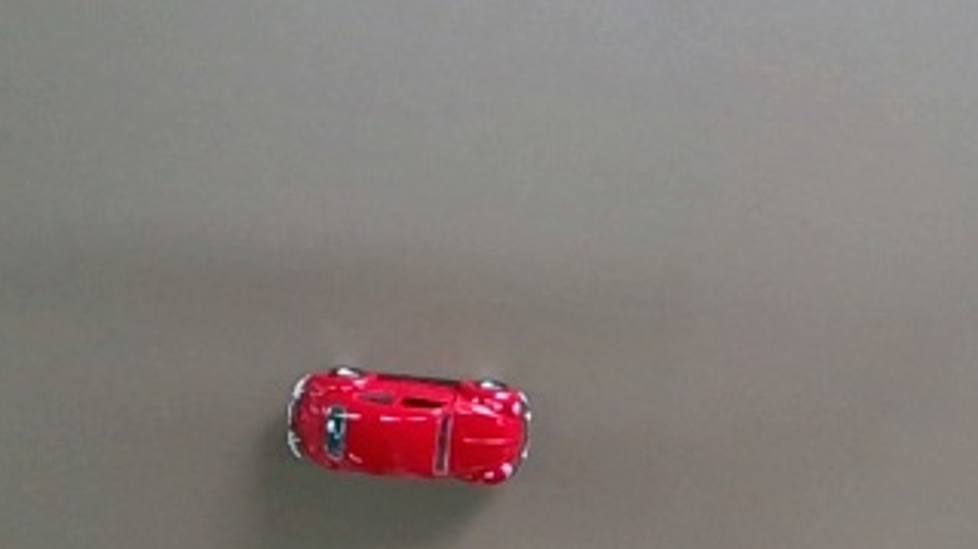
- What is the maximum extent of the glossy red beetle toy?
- 110mm
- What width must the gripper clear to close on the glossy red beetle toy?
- 43mm
